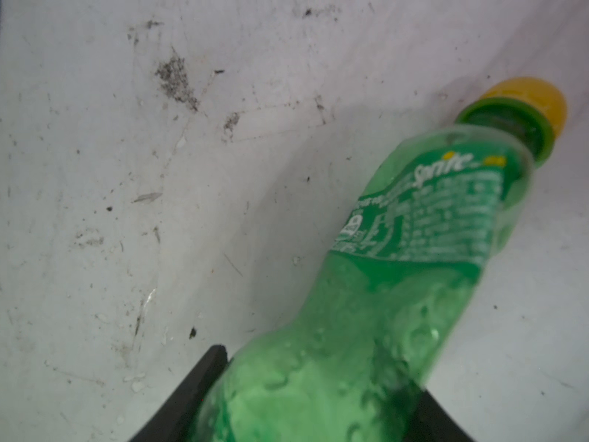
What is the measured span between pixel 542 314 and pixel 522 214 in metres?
0.043

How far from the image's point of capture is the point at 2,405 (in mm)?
131

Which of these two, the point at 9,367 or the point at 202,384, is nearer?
the point at 202,384

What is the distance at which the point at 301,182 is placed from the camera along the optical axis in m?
0.117

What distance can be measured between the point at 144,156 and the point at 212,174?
0.035m

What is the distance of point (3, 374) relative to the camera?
13.0 centimetres

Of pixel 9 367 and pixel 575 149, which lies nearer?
pixel 575 149

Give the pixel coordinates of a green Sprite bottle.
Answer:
[406,237]

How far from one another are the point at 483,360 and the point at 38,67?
0.252 m

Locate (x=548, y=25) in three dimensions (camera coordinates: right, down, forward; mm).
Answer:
(114, -82, 107)

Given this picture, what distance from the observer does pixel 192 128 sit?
12.0 cm

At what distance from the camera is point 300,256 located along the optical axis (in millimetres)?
118

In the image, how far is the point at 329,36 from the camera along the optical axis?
0.374 feet

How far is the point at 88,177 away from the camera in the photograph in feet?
0.406

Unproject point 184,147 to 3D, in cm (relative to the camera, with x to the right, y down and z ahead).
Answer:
(-5.3, -3.3, 12.0)

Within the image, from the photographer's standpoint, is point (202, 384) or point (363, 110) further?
point (363, 110)

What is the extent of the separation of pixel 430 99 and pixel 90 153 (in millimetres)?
165

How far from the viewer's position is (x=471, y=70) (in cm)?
11.0
